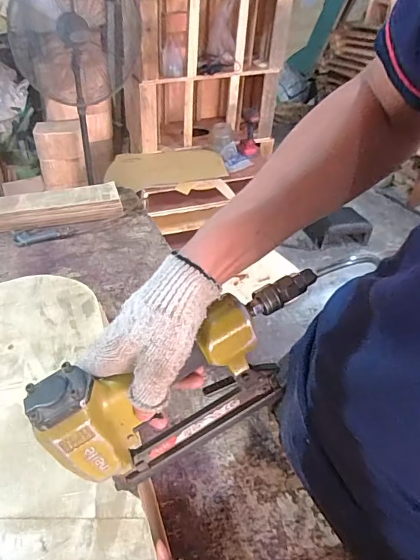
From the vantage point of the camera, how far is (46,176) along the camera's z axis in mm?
2330

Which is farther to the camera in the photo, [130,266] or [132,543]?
[130,266]

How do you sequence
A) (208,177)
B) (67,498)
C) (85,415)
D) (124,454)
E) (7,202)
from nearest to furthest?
1. (85,415)
2. (124,454)
3. (67,498)
4. (7,202)
5. (208,177)

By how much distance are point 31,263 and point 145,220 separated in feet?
1.012

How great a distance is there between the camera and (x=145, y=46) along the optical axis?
2.024m

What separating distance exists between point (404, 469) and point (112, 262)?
707mm

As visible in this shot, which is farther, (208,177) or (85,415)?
(208,177)

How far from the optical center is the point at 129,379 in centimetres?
35.3

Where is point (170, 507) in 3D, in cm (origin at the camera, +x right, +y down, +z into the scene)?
(-5.3, 28.9, 52.1)

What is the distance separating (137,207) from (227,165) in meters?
1.109

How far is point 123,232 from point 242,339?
0.706 metres

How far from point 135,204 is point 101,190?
10.1 cm

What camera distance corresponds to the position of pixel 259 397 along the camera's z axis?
17.23 inches

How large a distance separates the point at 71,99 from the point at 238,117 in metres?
0.961

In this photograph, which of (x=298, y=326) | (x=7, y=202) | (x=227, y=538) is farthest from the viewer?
(x=298, y=326)

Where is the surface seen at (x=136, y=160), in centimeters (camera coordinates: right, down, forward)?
(-39.6, -62.0, 218.6)

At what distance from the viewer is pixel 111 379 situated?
1.151 ft

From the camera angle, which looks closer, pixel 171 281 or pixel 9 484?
pixel 171 281

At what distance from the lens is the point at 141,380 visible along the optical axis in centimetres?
32.9

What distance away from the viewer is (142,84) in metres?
2.050

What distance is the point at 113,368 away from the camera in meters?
0.342

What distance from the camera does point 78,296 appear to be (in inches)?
26.03

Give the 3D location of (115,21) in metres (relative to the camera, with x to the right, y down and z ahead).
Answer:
(-0.440, -1.169, 1.906)
